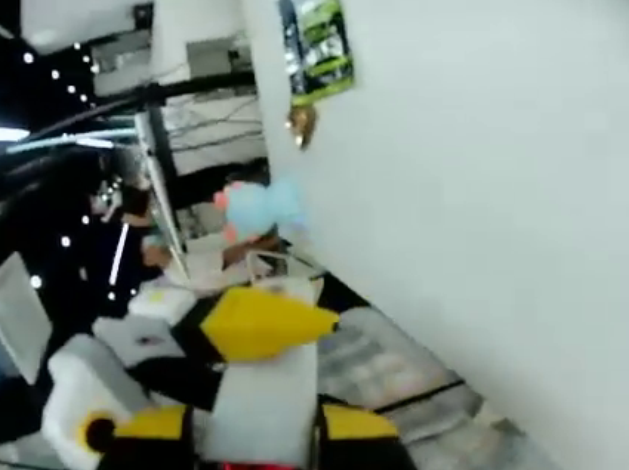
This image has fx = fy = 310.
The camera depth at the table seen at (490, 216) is 165 mm.
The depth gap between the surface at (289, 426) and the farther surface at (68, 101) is 3670 mm.
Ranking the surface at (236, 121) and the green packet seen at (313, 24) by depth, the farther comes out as the surface at (236, 121).
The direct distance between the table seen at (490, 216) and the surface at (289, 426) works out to 156 mm.
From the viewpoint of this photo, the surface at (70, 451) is 93 mm away.
